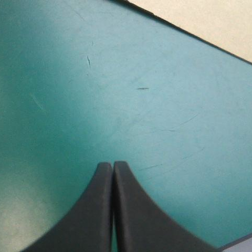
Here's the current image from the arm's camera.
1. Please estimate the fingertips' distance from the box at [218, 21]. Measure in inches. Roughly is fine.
7 inches
